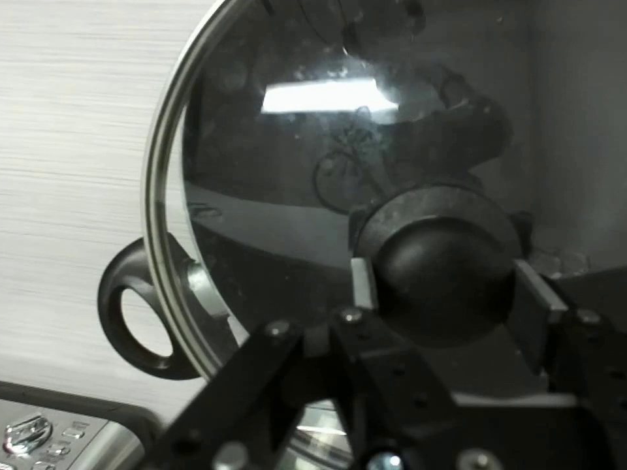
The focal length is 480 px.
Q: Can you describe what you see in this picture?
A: My gripper is around the knob of a see-through lid on a pot, with a pale streaked surface beside it and part of an appliance in the corner.
Q: Range to the lid at pixel x=334, y=164? Measure in mm. Leave out the unit.
A: 186
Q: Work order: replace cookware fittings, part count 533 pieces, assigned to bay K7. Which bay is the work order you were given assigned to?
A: It is assigned to bay K7.
Q: Report the depth value at the black knob at pixel x=441, y=261. Measure in mm. Leave out the unit.
A: 147
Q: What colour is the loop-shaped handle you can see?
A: Black.
Q: Can you tell how far pixel x=580, y=218 is from the camera? Measure in mm. Leave out the unit.
A: 174
Q: What depth would a depth sensor at the camera report for pixel x=484, y=416? Measure in mm. Leave out the unit.
A: 89
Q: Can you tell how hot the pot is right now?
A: No, I can't tell the pot's temperature from a photo.
